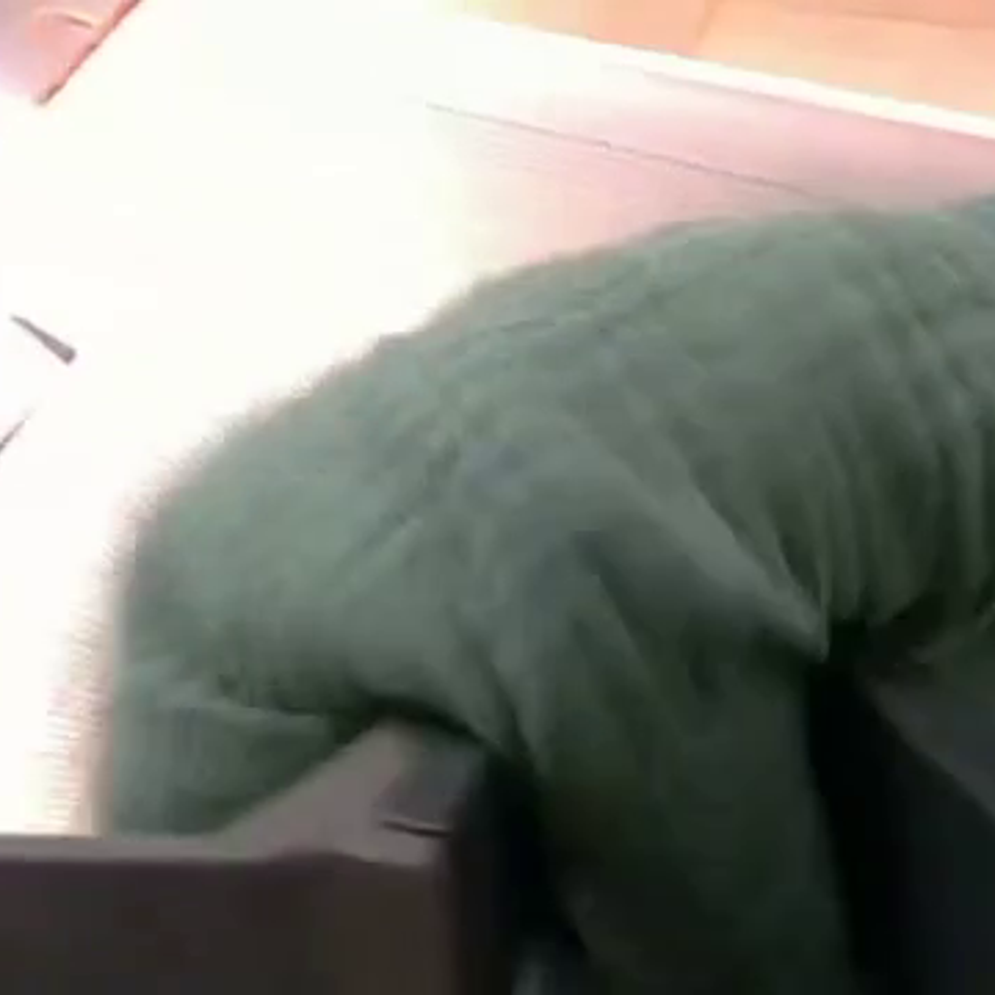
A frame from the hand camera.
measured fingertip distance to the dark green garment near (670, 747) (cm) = 3.4
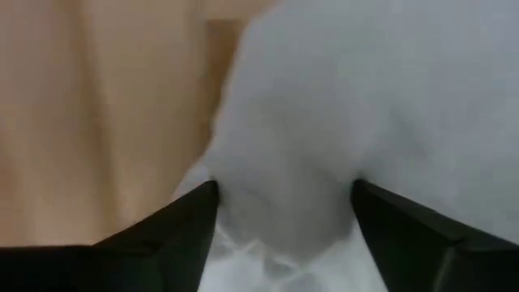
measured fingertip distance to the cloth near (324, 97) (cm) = 4.1
